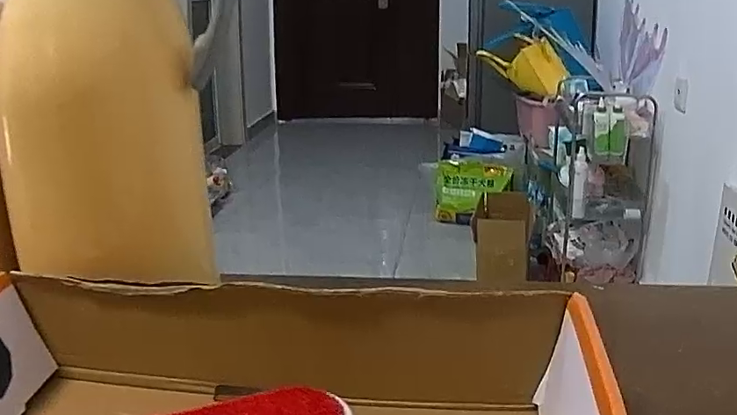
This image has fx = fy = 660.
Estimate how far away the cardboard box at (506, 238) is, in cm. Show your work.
Real size ≈ 16.8 cm
Endpoints: (474, 238), (528, 238)
Size in the image = 528 - 474 = 54 px
Distance = focal length * real size / size in the image = 660 * 16.8 / 54 = 205.3 cm
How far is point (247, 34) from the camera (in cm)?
376.9
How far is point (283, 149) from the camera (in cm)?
394.3
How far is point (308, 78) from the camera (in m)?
4.363
